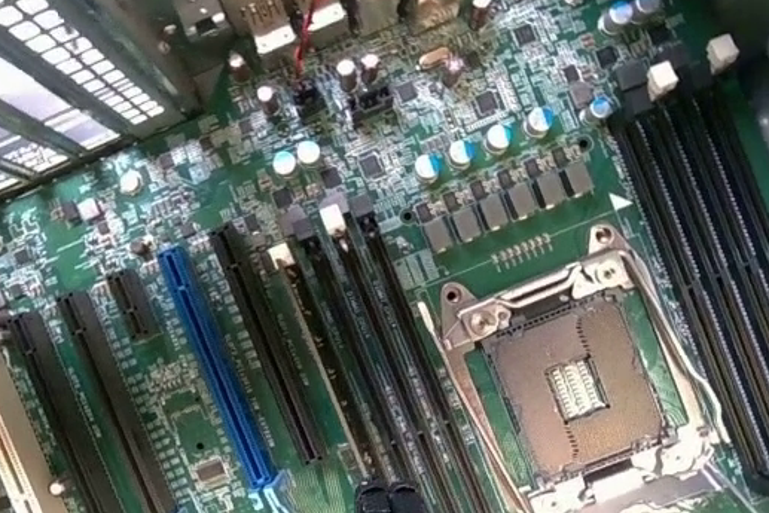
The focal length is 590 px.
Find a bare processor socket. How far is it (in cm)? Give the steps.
Location: (582, 384)
Endpoints: (548, 316), (607, 465)
Apparent span = sqrt((607 - 548)**2 + (465 - 316)**2) = 160 px
Actual span ~ 5.7 cm
Depth = focal length * actual span / apparent span = 590 * 5.7 / 160 = 21.0 cm
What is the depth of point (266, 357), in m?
0.205
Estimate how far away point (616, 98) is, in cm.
20.3
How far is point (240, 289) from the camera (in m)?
0.204
